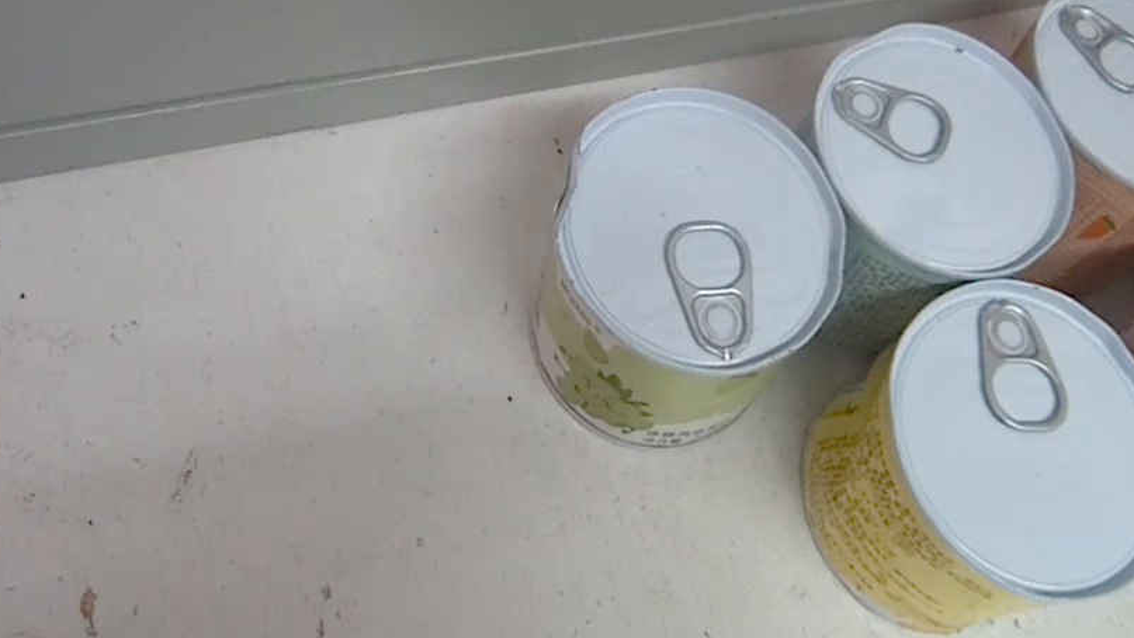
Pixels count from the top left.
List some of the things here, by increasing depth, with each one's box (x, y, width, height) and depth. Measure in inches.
- tin can: [534, 89, 309, 358], 9.2 in
- tin can: [812, 24, 262, 329], 10.1 in

